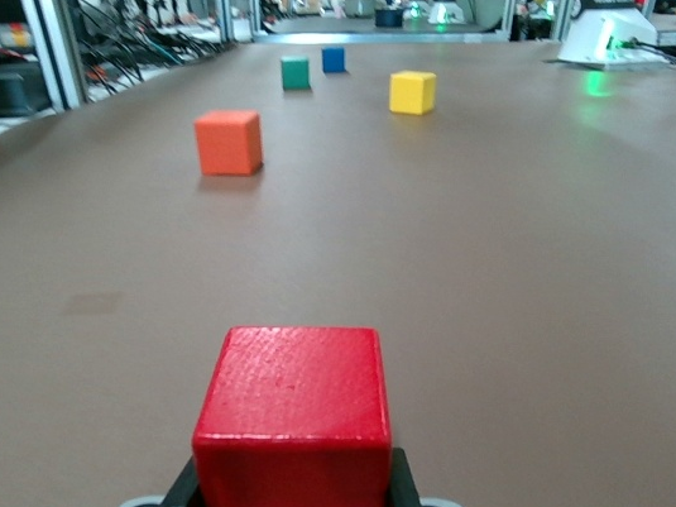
Quick check: width of the yellow cube near [411, 86]?
A) 2.8cm B) 6.2cm
Answer:
B) 6.2cm
farther from camera: the yellow cube near [411, 86] or the blue block near [332, 54]?
A) the yellow cube B) the blue block
Answer:
B) the blue block
Could you figure out which of the green cube near [293, 66] and the red block near [291, 443] is farther away?
A) the red block B) the green cube
Answer:
B) the green cube
